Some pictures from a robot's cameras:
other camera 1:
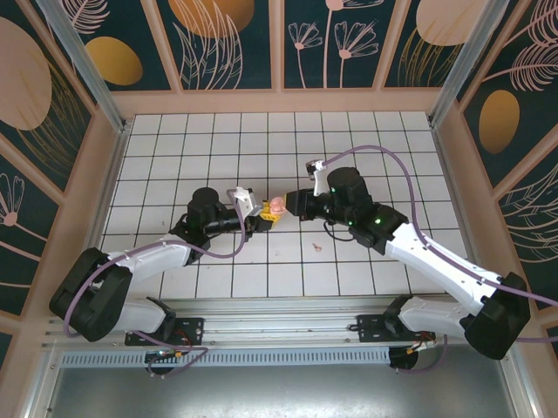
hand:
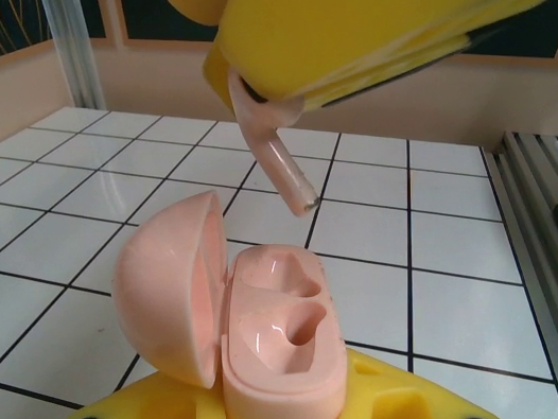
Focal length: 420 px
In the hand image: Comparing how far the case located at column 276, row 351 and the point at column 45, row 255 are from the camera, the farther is the point at column 45, row 255.
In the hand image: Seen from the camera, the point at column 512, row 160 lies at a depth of 59 cm.
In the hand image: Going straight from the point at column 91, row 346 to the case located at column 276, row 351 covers 30 cm.
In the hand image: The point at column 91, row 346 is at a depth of 32 cm.
